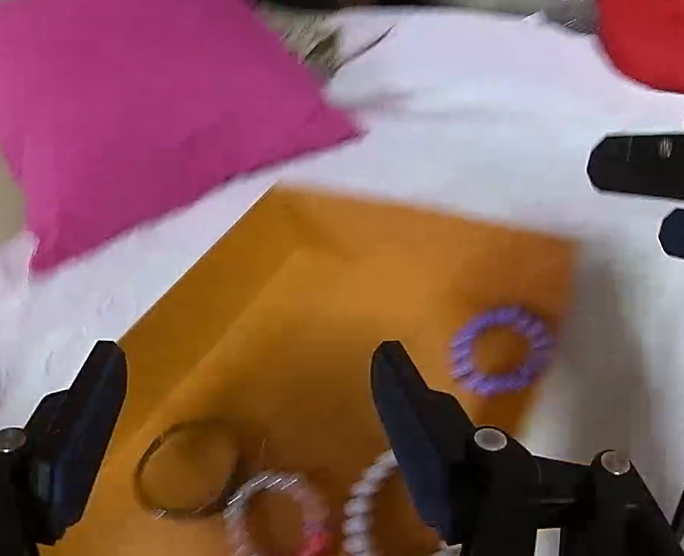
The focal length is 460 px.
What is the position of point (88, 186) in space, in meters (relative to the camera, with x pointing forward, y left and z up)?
(0.379, 0.237, 0.084)

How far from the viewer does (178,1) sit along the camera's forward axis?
0.452m

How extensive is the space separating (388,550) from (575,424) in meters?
0.114

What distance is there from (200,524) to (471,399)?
15.1cm

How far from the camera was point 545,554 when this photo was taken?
16.9cm

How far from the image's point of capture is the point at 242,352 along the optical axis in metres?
0.283

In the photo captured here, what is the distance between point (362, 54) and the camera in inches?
23.24

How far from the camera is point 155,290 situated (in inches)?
13.90

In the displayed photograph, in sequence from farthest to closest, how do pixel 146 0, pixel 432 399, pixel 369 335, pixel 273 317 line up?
pixel 146 0
pixel 273 317
pixel 369 335
pixel 432 399

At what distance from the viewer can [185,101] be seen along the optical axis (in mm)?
419

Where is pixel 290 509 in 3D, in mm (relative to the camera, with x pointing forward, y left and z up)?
(203, 20, -112)

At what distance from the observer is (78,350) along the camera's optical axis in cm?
30.8

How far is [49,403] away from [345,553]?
158 millimetres

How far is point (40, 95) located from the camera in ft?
1.187

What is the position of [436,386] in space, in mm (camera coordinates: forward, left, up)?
(241, -52, -58)

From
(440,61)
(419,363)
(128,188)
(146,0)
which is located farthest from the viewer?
(440,61)

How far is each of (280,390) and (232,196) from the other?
25.2 centimetres

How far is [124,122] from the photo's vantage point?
0.388 meters

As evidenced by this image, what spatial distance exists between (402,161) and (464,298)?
217 mm

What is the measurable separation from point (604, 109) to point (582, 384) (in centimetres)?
42.3

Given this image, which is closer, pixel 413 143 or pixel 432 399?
pixel 432 399

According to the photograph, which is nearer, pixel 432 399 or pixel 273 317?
pixel 432 399
